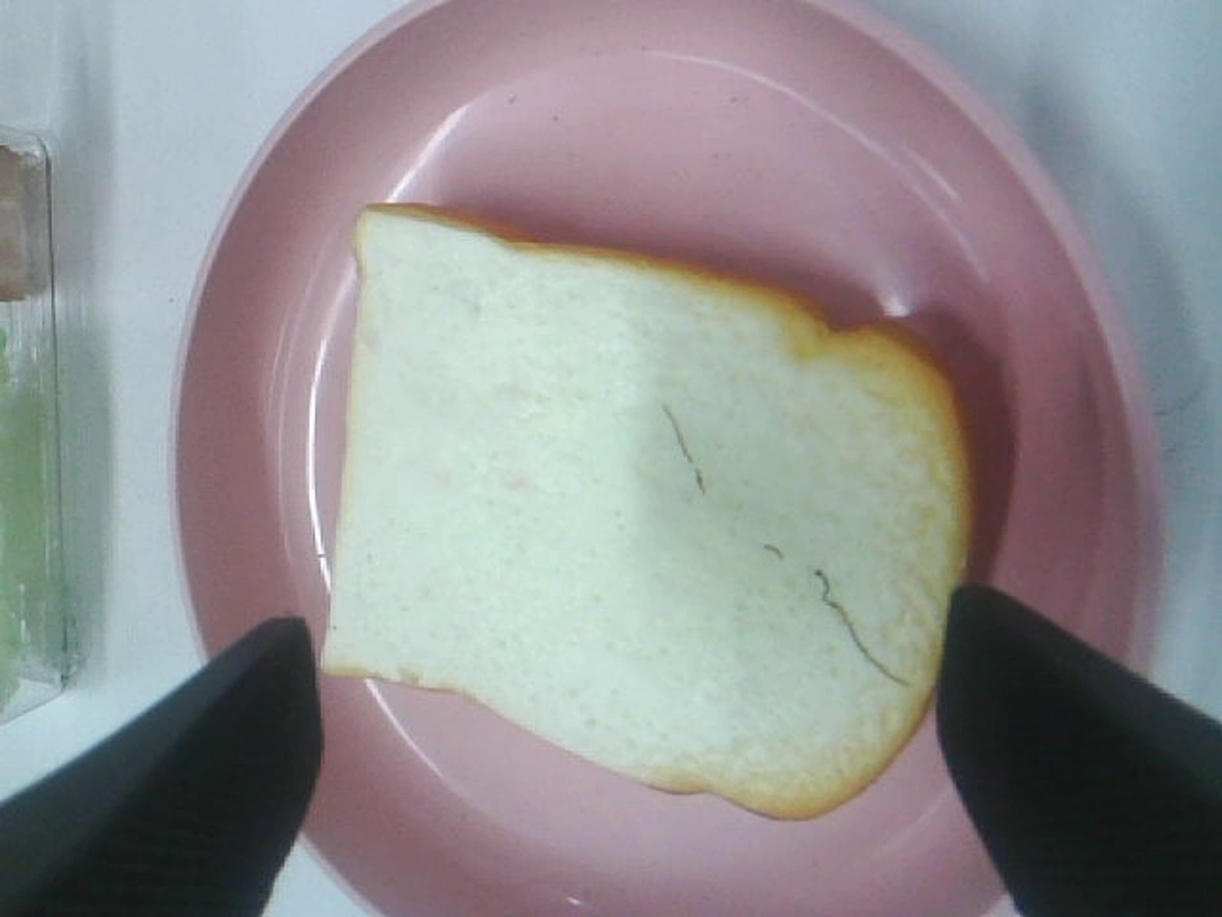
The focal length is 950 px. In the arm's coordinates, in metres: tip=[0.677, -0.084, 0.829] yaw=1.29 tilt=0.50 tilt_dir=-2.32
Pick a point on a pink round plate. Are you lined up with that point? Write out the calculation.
Pink round plate: pixel (778, 142)
Spot straight below the gripper: (750, 554)
Offset right in the image ≈ -0.003 m
Offset up in the image ≈ 0.076 m
Image right, in the arm's axes = (cos(yaw), sin(yaw)) = (cos(1.29), sin(1.29)) = (0.277, 0.961)
Image up, in the arm's axes = (-sin(yaw), cos(yaw)) = (-0.961, 0.277)
Move = offset right × image right + offset up × image up = -0.003 × (0.277, 0.961) + 0.076 × (-0.961, 0.277) = (-0.074, 0.018) m
New position = tip + move = (0.677, -0.084) + (-0.074, 0.018) = (0.603, -0.066) m
Distance to move = √((-0.074)² + 0.018²) = 0.076 m
Lined up (within 0.02 m)? 0.076 ≥ 0.02, so no
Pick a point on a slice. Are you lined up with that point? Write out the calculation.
Slice: pixel (655, 511)
Spot straight below the gripper: (750, 554)
Offset right in the image ≈ -0.019 m
Offset up in the image ≈ 0.006 m
Image right, in the arm's axes = (cos(yaw), sin(yaw)) = (cos(1.29), sin(1.29)) = (0.277, 0.961)
Image up, in the arm's axes = (-sin(yaw), cos(yaw)) = (-0.961, 0.277)
Move = offset right × image right + offset up × image up = -0.019 × (0.277, 0.961) + 0.006 × (-0.961, 0.277) = (-0.011, -0.017) m
New position = tip + move = (0.677, -0.084) + (-0.011, -0.017) = (0.666, -0.101) m
Distance to move = √((-0.011)² + (-0.017)²) = 0.02025 m
Lined up (within 0.02 m)? 0.02025 ≥ 0.02, so no
